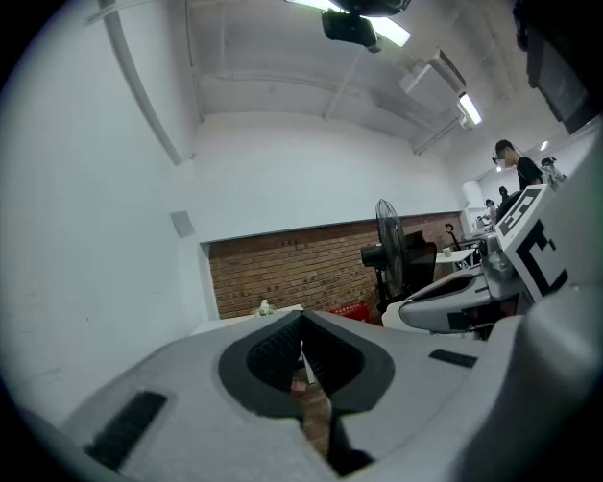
> Range to the spot at (300, 156) (m)?
~1.53 m
> Please report the distance between the lens and the spot at (231, 235). Report lengths in m.
~1.19 m
> Say how far the spot at (246, 269) is from the spot at (346, 123). Report lengths in m.
~2.59 m
> Please report the distance between the lens and the spot at (413, 193). Report lengths in m.
~2.04 m
> closer to camera: the spot at (372, 248) or the spot at (246, 269)?
the spot at (372, 248)
> What's the z-distance of the spot at (417, 134) from the camera (m)?
~2.37 m
> Please tell me the depth of the spot at (346, 123) as seen from the camera. Report lengths in m.
~1.92 m
> Kindly provide the distance between the spot at (372, 248) and the spot at (300, 156). Report lengths in m.
~1.26 m
